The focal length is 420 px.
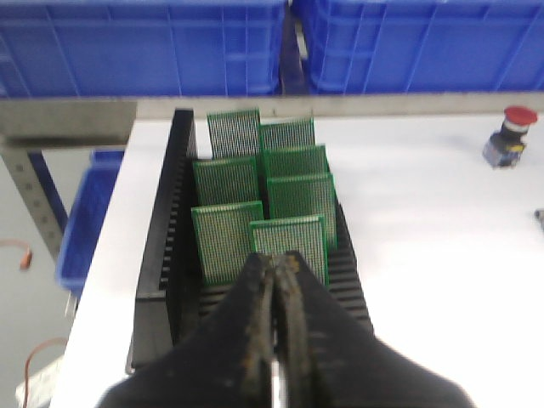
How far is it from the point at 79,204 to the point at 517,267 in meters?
0.848

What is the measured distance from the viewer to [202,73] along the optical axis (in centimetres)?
57.3

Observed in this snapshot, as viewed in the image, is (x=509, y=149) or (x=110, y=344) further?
(x=509, y=149)

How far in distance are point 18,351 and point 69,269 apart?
401 millimetres

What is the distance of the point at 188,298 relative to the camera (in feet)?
1.196

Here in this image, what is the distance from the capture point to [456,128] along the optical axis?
24.35 inches

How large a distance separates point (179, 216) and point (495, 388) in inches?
11.58

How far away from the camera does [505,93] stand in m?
0.632

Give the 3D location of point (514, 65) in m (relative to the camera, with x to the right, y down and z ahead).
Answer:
(0.347, -0.172, 0.604)

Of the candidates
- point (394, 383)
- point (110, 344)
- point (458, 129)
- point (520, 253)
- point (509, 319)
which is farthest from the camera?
point (458, 129)

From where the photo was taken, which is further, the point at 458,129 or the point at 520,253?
the point at 458,129

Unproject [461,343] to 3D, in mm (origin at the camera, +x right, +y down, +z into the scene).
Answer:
(165, 138, 367)

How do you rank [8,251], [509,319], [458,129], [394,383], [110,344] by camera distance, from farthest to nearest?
[8,251], [458,129], [509,319], [110,344], [394,383]

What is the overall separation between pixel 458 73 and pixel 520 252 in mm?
284

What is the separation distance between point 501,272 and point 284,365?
0.403m

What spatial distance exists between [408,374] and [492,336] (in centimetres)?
37.3

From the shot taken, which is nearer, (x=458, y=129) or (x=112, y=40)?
(x=112, y=40)

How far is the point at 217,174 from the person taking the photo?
1.325 ft

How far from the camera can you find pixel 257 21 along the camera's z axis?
0.517m

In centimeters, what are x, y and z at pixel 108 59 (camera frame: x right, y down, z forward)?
(-21.3, -16.3, 54.4)

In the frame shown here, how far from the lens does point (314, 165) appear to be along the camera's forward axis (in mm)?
413

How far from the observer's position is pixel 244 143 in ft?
1.571

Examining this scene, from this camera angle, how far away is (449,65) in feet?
1.954
